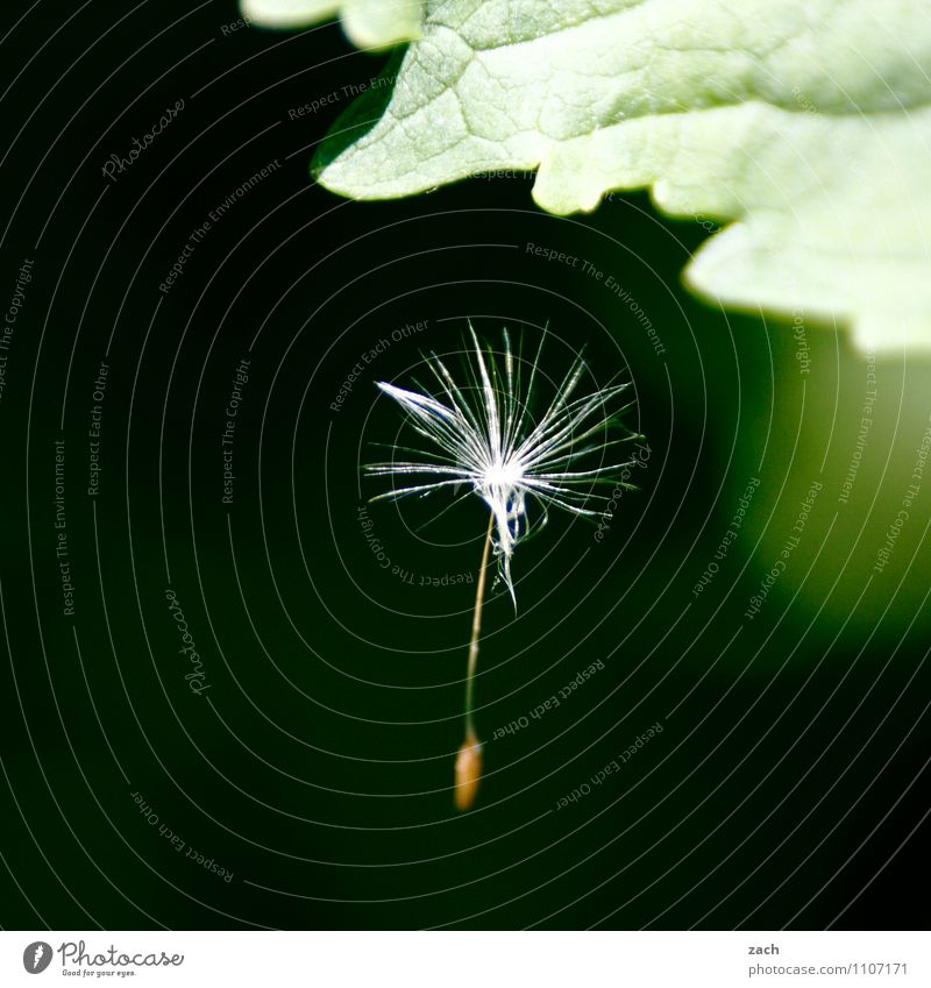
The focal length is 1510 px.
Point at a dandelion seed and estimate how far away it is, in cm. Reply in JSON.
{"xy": [504, 468], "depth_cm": 5.8}
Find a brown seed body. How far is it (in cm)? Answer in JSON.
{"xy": [468, 772], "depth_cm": 5.7}
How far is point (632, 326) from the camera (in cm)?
5.6
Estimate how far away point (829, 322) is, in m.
0.056
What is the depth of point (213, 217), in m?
0.055
